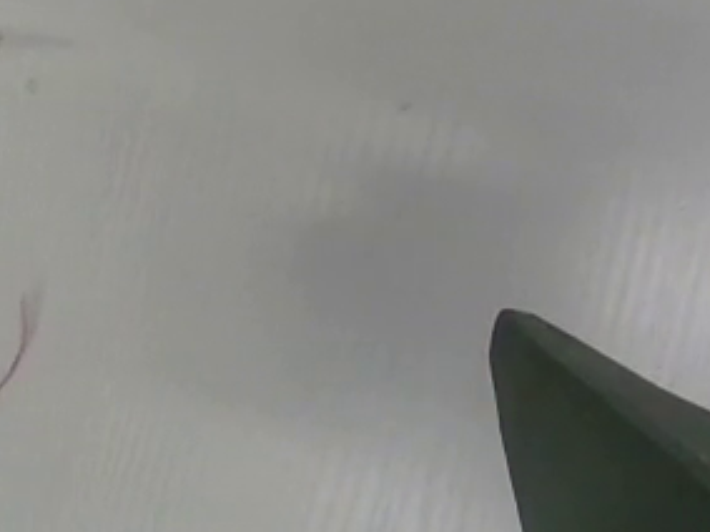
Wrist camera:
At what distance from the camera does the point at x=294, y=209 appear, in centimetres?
Close to 30.1 cm.
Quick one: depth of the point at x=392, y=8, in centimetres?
Estimated at 29.4 cm.
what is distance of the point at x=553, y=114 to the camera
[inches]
The depth is 11.4 in.
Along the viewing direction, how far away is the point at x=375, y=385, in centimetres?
It's roughly 30.1 cm from the lens.
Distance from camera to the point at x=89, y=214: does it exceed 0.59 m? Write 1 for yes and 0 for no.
0
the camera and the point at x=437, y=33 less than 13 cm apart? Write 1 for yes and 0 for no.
0
